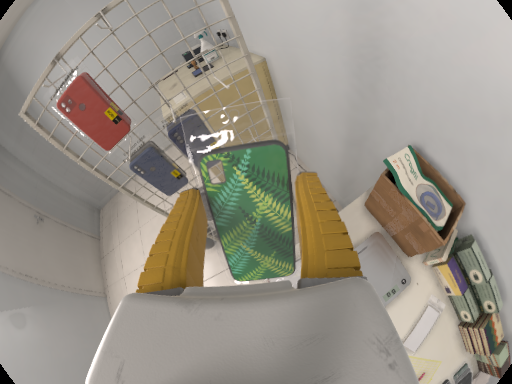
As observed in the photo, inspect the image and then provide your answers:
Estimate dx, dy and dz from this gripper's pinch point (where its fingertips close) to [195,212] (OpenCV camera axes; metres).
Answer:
(-0.036, 0.011, -0.045)

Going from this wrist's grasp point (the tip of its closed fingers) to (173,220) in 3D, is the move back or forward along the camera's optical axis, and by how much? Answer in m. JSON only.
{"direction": "back", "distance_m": 0.057}

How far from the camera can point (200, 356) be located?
29mm

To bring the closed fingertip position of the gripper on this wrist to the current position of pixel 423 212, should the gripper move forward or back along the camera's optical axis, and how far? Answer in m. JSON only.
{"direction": "forward", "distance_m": 0.148}

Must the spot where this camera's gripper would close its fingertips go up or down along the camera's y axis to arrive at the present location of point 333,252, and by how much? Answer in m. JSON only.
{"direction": "down", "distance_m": 0.022}

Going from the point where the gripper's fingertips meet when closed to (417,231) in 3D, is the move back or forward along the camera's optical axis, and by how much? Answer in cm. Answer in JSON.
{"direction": "forward", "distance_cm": 17.7}

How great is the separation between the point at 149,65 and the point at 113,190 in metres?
1.794

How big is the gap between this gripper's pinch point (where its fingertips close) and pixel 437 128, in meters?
0.495

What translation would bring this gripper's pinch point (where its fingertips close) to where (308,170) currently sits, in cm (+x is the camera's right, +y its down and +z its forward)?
(43.7, -17.9, 130.9)

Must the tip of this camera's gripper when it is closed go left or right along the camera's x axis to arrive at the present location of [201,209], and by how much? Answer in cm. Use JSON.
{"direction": "left", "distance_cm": 3.7}

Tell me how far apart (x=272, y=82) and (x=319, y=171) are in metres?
0.705

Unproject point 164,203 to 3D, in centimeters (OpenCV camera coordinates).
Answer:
(-96.5, 12.1, 179.6)

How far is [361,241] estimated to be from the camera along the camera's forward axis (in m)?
0.518

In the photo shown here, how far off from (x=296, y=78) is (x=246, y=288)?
3.133ft

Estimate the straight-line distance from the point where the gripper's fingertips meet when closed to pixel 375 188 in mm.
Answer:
437

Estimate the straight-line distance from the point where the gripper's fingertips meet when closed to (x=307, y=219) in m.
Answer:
0.081

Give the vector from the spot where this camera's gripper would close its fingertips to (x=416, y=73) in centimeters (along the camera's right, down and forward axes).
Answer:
(37.9, -27.8, 8.3)

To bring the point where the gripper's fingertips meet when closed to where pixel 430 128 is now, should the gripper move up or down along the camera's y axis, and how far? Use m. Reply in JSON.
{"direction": "up", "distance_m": 0.165}

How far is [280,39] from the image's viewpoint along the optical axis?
2.093 feet

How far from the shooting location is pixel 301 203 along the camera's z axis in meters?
0.114
